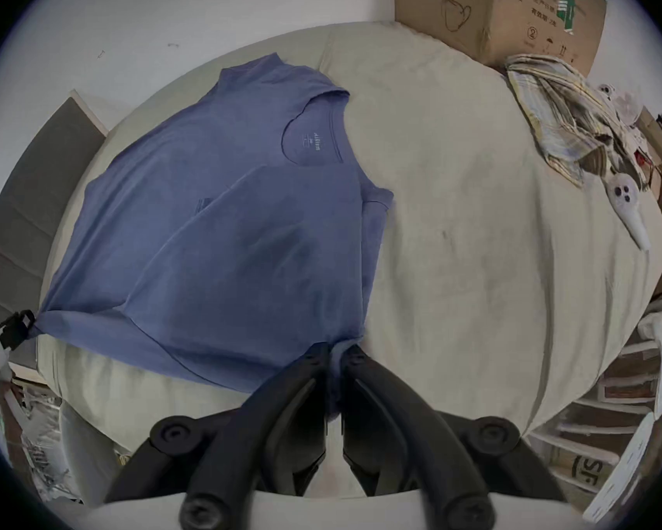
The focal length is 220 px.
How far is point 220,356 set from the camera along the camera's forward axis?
0.472ft

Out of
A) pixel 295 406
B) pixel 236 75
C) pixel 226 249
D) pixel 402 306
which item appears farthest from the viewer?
pixel 236 75

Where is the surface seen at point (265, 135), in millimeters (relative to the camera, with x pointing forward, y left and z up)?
(222, 78, 150)

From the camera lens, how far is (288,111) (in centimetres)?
23.3

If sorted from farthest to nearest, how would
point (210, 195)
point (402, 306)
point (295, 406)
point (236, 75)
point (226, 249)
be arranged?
1. point (236, 75)
2. point (210, 195)
3. point (226, 249)
4. point (402, 306)
5. point (295, 406)

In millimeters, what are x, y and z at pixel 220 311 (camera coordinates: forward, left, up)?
(152, 83, -36)

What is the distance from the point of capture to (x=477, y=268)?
140 mm

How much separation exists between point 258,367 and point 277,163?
186 mm

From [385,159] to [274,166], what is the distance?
104mm

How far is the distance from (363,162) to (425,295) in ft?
0.429

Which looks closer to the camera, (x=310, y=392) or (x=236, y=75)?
(x=310, y=392)

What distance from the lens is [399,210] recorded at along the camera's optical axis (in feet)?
0.543

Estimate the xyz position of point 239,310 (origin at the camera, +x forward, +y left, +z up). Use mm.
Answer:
(152, 67, -34)

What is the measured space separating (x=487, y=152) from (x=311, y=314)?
0.241 meters

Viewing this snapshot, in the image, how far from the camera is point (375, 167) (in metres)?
0.185

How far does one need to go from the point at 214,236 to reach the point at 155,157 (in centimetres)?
22.4

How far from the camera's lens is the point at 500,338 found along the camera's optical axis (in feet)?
0.394

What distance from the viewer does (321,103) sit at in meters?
0.232

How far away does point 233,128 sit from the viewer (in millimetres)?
235

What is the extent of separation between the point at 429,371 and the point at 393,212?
0.119m

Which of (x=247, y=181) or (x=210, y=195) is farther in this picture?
(x=210, y=195)

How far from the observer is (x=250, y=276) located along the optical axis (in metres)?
0.159

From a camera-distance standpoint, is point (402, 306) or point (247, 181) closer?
point (402, 306)
